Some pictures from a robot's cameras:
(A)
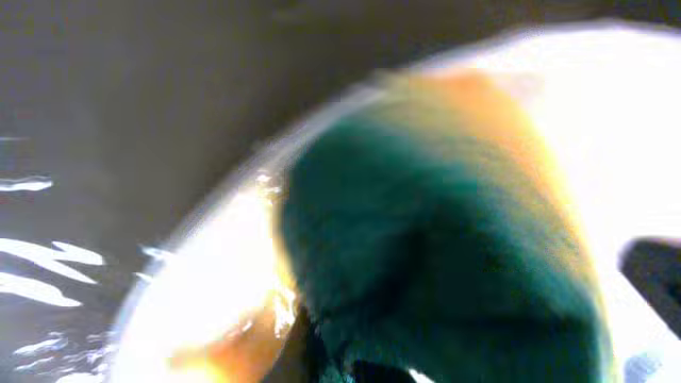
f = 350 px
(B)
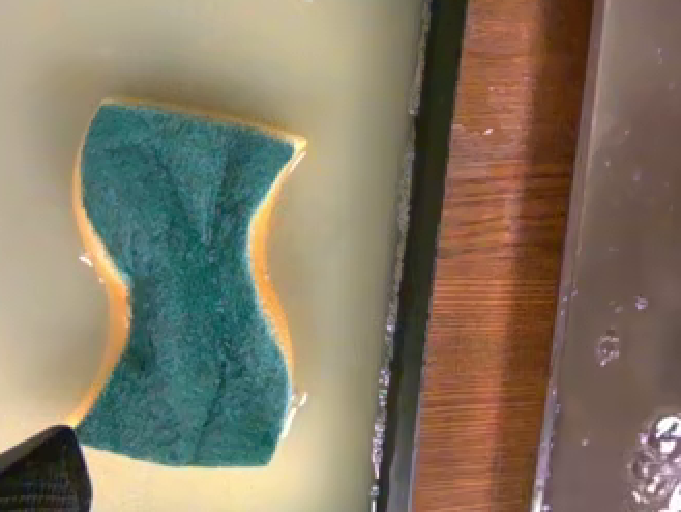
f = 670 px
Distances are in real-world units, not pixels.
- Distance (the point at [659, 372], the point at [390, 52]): 7.5 inches
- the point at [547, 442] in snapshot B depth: 11.6 inches
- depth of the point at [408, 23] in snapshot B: 10.0 inches
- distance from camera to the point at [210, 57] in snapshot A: 2.8 inches
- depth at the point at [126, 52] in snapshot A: 2.6 inches
